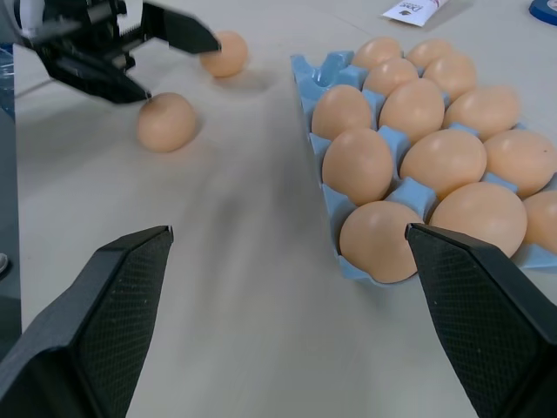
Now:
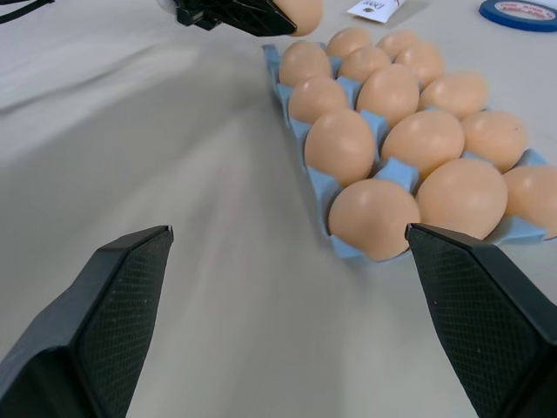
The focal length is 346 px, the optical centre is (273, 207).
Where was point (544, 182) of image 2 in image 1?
out of view
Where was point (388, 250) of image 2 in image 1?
[397, 272]
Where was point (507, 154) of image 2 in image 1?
[534, 177]
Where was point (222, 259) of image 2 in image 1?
[237, 269]
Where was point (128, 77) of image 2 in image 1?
[163, 85]
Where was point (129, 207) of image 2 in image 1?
[155, 215]
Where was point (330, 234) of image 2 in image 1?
[339, 254]
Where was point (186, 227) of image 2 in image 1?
[206, 237]
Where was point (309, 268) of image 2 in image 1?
[320, 284]
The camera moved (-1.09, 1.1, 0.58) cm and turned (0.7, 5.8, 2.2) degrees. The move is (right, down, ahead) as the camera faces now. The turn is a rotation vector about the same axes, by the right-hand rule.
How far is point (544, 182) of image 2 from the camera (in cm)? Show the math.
Same point in image 1: out of view, so can't triangulate
Depth by eye ≈ 17.2 cm
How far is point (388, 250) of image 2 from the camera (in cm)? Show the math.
Same point in image 1: (397, 272)
Lens distortion: small
With the camera's turn undone = (397, 272) rotated by (-0.7, -5.8, -2.2) degrees = (361, 270)
Disparity in x = 361 - 388 = -27 px
Pixels from centre = 361 - 273 = 88 px
Depth = (focal length × move right - pixels from centre × move ahead) / disparity = (346 × (-1.09) - 88 × 0.58) / (-27) = (-377.14 - 51.04) / (-27) = -428.18 / (-27) = 15.9 cm
